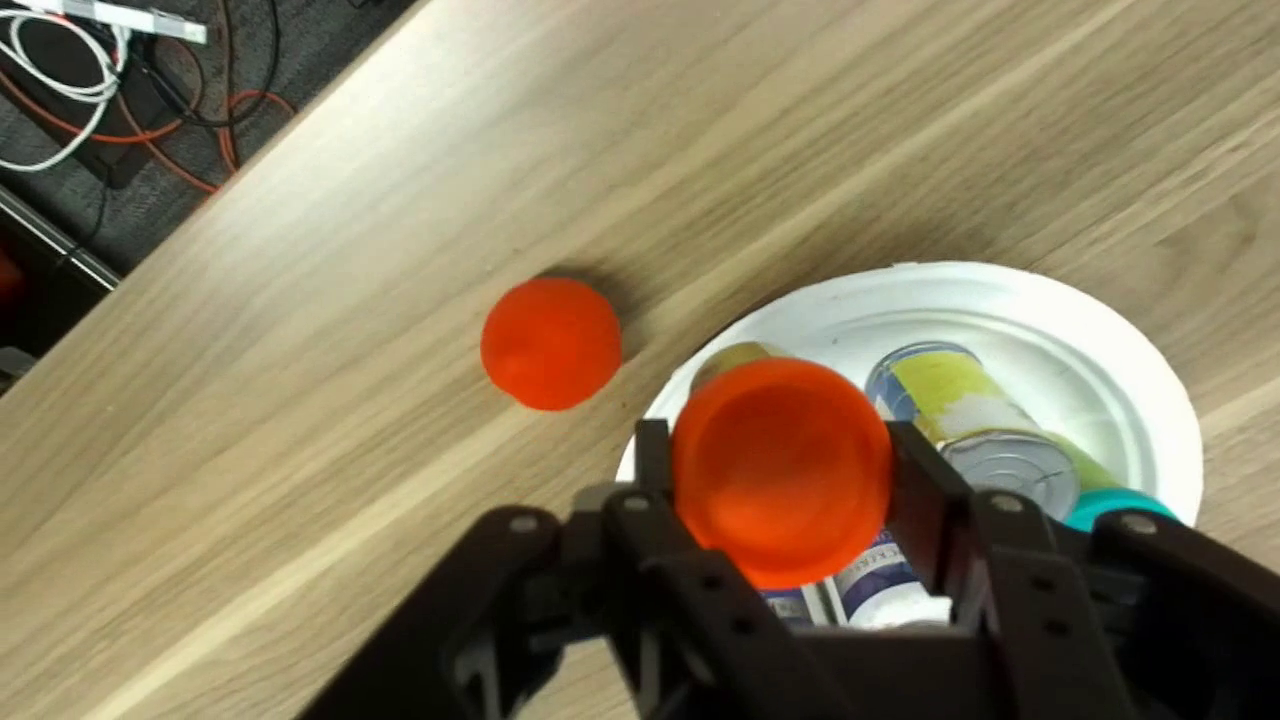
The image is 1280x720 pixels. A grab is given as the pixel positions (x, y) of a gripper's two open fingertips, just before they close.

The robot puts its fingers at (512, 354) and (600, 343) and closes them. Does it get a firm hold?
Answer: No

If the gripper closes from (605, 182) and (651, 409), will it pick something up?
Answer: No

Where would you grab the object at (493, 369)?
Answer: [[473, 360], [640, 297]]

